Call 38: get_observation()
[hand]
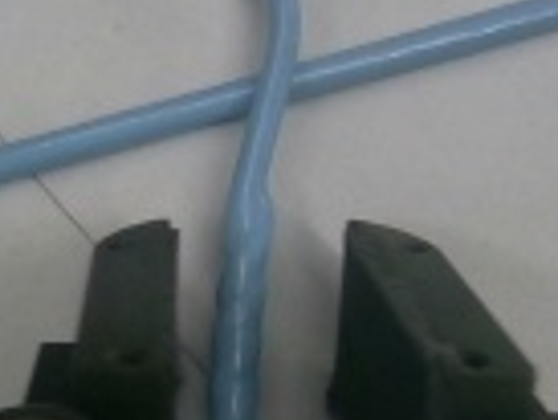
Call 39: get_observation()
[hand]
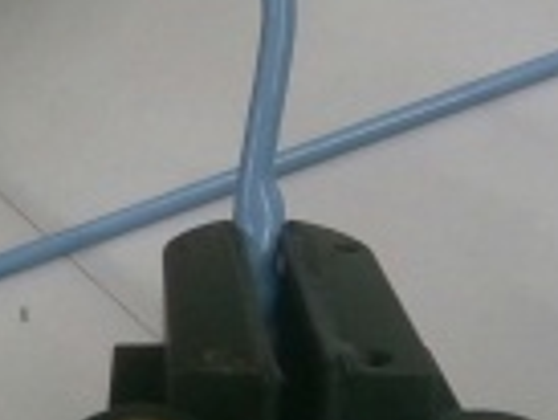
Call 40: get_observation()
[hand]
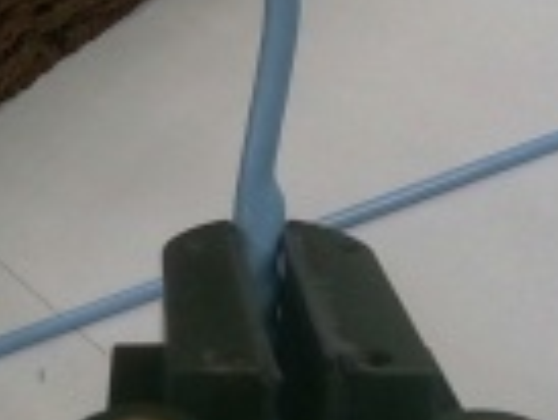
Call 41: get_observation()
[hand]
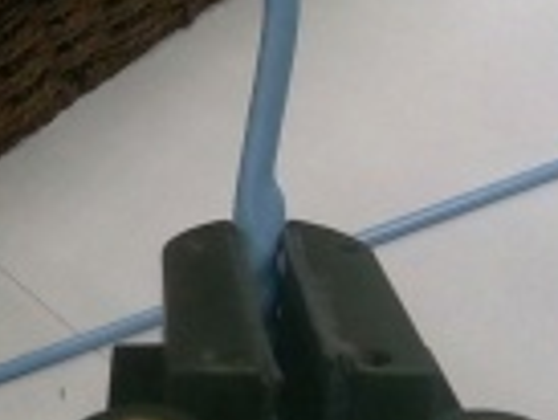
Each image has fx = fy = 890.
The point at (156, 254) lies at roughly 0.260 m from the camera.
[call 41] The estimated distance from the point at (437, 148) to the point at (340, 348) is 0.211 m.
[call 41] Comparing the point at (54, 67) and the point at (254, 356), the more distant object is the point at (54, 67).
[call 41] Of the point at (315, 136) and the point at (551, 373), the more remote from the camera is the point at (315, 136).
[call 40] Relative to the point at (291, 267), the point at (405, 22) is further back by 0.199 m.
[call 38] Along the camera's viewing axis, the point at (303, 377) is 0.110 m out.
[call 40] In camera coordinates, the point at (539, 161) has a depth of 0.260 m.
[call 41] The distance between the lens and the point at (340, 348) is 0.080 m.
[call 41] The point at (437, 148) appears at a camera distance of 0.284 m.
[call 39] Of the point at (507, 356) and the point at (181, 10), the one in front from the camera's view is the point at (507, 356).
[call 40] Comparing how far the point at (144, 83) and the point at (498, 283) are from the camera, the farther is the point at (144, 83).
